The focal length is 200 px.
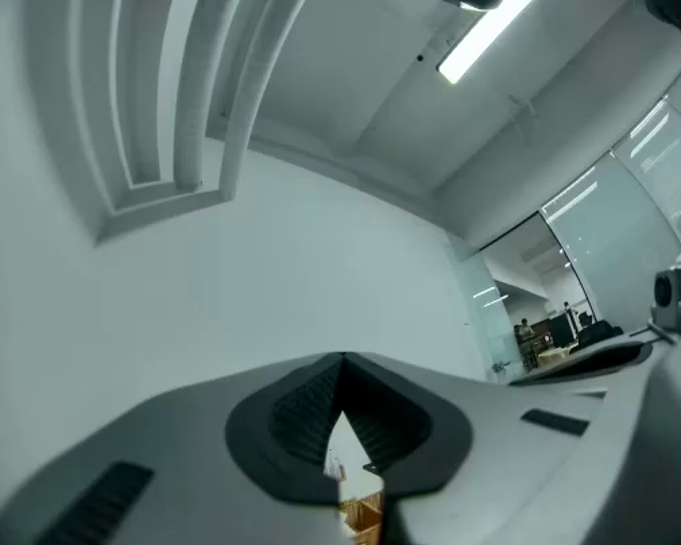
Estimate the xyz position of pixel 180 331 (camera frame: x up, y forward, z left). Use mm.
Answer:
(-210, 581, 544)

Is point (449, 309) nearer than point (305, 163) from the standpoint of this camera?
Yes

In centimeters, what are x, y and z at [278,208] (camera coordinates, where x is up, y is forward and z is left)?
(34.4, 103.7, 33.6)

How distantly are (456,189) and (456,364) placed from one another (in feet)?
8.000

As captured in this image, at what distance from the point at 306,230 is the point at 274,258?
267 mm

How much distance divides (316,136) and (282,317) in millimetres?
1865

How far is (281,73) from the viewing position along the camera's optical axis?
123.1cm

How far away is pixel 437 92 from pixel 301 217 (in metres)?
2.002

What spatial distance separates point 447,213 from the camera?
2698 mm

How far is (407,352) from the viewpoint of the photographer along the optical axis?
1042 mm

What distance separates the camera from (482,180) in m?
2.252

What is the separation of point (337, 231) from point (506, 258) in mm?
3581

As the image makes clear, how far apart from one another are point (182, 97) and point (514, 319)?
589.2 centimetres

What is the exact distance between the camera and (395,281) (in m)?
1.248

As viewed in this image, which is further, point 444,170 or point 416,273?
point 444,170

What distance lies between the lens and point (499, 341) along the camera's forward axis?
160.6 centimetres

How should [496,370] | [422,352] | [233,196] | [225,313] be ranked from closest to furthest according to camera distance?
[225,313] → [233,196] → [422,352] → [496,370]

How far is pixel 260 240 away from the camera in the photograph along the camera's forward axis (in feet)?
2.950

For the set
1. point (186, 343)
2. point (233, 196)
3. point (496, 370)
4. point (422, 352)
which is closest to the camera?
point (186, 343)

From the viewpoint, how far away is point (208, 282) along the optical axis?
701mm

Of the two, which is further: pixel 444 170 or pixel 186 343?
pixel 444 170

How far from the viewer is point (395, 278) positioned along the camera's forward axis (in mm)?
1259

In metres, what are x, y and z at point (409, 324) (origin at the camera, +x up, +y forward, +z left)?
(-0.305, 1.141, -0.398)
